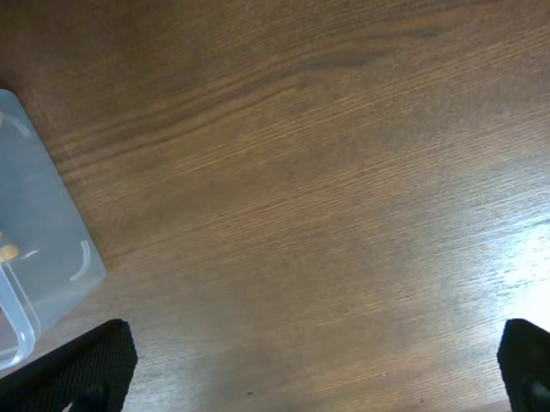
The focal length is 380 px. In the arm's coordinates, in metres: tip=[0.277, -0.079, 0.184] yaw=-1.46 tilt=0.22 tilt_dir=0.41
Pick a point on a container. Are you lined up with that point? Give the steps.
Container: at (22, 267)
Spot straight below the gripper: (330, 190)
Offset right in the picture ≈ -0.189 m
Offset up in the picture ≈ -0.037 m
Picture right, in the arm's axes = (cos(yaw), sin(yaw)) = (cos(-1.46), sin(-1.46)) = (0.111, -0.994)
Picture up, in the arm's axes = (-sin(yaw), cos(yaw)) = (0.994, 0.111)
Move = offset right · picture right + offset up · picture up = -0.189 · (0.111, -0.994) + (-0.037) · (0.994, 0.111) = (-0.058, 0.184) m
New position = tip + move = (0.277, -0.079) + (-0.058, 0.184) = (0.219, 0.105) m
Distance to move = √((-0.058)² + 0.184²) = 0.193 m
Lined up (within 0.02 m)? 0.193 ≥ 0.02, so no
